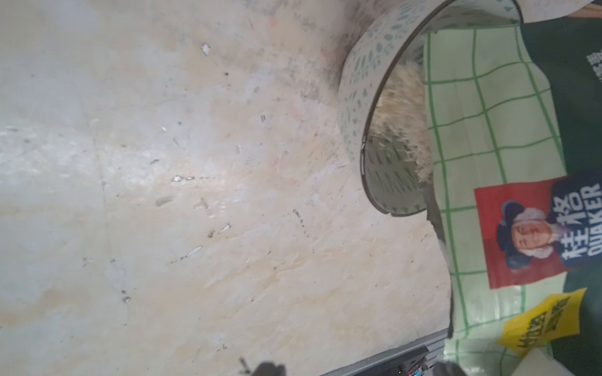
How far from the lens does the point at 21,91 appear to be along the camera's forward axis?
0.464ft

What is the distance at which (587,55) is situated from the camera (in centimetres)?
12.1

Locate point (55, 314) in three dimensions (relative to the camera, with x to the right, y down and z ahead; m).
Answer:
(-0.124, 0.060, 0.207)

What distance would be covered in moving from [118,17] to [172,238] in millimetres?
114

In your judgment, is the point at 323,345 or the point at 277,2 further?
the point at 323,345

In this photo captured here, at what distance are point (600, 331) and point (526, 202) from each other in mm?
63

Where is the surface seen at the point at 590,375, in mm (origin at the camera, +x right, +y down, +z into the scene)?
(119, 72, 137)

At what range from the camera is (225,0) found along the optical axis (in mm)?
154

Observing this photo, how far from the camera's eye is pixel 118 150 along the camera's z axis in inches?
6.73

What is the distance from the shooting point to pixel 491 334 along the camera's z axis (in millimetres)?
140

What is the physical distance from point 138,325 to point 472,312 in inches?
7.87

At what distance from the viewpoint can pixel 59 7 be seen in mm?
132

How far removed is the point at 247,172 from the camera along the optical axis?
21.4cm

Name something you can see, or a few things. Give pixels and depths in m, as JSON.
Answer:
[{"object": "bowl", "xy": [370, 66], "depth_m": 0.144}]

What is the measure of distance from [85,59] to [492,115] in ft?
0.509

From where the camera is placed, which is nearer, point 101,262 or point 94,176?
point 94,176

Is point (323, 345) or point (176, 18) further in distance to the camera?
point (323, 345)

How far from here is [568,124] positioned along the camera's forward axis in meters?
0.118
